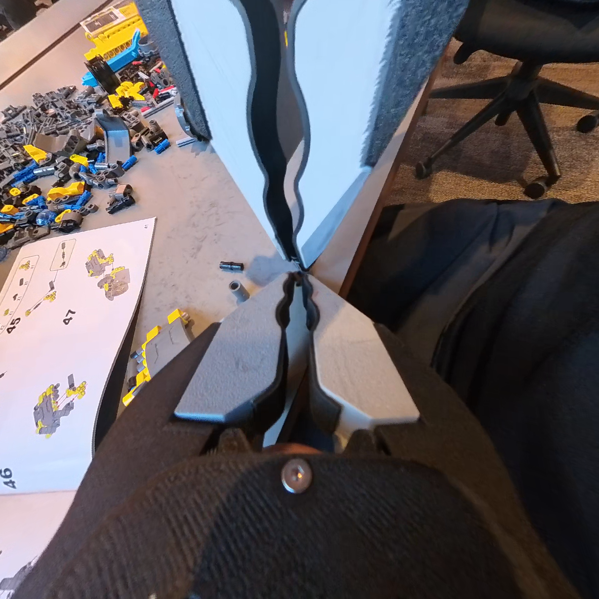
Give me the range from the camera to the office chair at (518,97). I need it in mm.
814

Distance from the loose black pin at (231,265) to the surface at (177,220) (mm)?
74

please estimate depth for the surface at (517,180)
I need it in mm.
927

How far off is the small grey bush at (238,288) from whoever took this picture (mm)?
148

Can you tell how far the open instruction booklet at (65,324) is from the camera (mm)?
172

